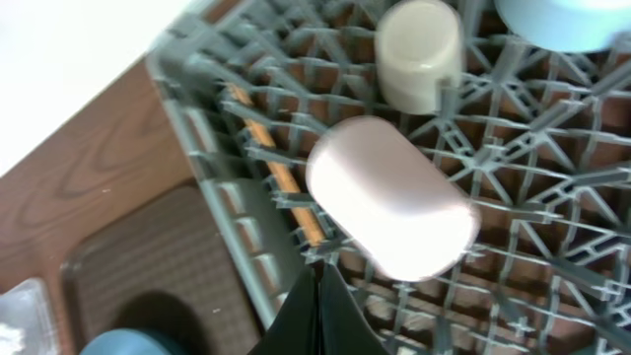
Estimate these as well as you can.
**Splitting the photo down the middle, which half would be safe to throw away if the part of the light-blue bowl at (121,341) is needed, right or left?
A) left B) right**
B)

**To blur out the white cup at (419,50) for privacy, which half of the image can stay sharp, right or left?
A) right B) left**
B)

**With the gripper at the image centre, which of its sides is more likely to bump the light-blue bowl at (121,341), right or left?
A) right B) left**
B)

